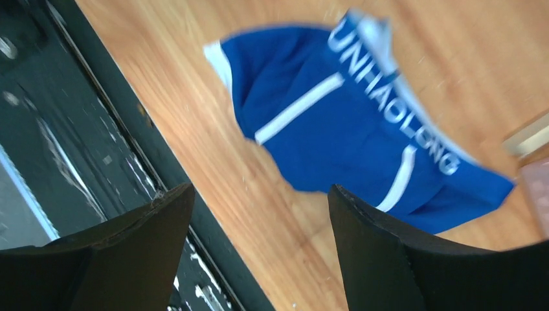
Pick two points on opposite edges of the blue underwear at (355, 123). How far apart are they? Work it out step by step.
Actual size: about 13.2 cm
Endpoints: (285, 179), (406, 83)
Size in the image = sqrt((406 - 285)^2 + (179 - 83)^2) = 154 px
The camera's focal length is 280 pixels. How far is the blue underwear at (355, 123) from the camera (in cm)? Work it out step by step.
Depth = focal length * actual size / size in the image = 280 * 13.2 / 154 = 24.0 cm
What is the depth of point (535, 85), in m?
0.257
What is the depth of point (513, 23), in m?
0.256
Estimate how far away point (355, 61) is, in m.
0.207
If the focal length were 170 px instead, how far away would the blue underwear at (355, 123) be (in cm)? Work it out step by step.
Depth = focal length * actual size / size in the image = 170 * 13.2 / 154 = 14.6 cm
